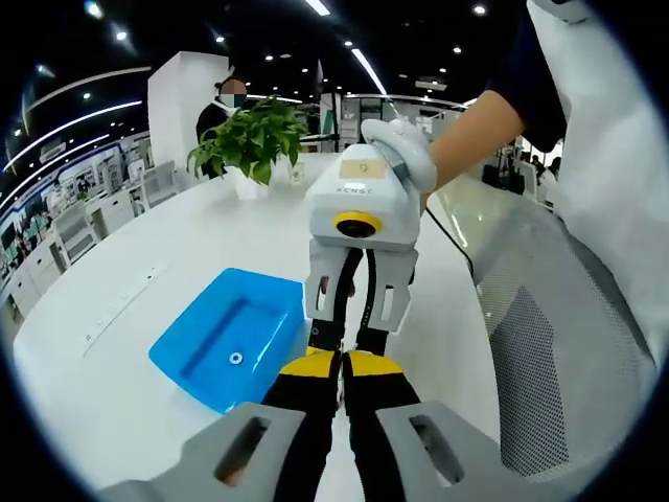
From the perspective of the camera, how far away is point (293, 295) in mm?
253

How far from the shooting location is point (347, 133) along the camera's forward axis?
5.31 meters

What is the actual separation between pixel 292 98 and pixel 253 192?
17.885 ft

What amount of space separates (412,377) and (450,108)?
660.3 cm

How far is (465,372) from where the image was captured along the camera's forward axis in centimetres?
18.8

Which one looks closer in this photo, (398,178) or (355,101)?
(398,178)

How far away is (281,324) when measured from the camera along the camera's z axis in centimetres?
20.6

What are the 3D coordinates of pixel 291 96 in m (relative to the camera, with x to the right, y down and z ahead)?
(-1.219, -3.929, 4.516)

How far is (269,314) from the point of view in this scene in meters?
0.27

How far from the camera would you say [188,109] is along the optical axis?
2.03m

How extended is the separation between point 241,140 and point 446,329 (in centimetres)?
64.2

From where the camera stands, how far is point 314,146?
9.323ft

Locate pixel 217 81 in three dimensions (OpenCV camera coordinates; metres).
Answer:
(-1.904, -2.676, 2.288)

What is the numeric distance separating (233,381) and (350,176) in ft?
0.73

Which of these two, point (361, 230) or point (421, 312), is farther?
point (421, 312)

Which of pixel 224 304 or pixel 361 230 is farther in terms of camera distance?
pixel 224 304

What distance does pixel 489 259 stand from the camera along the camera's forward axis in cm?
32.8

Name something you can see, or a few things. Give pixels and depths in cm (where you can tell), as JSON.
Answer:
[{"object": "container", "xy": [225, 339], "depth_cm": 23.0}, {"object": "potted plant", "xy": [252, 141], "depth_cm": 50.9}, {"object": "mesh chair", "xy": [544, 388]}]
